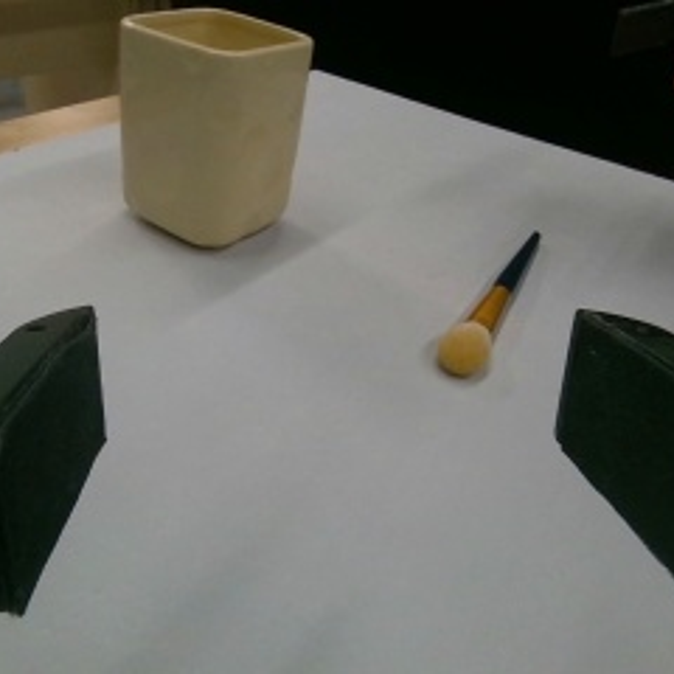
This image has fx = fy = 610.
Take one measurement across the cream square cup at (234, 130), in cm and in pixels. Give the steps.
True size ≈ 9.8 cm
Opposite edges: (121, 123), (297, 134)
Size in pixels = √((297 - 121)² + (134 - 123)²) = 176 px
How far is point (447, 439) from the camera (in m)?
0.258
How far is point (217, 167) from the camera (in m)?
0.317
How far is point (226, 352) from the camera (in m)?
0.286
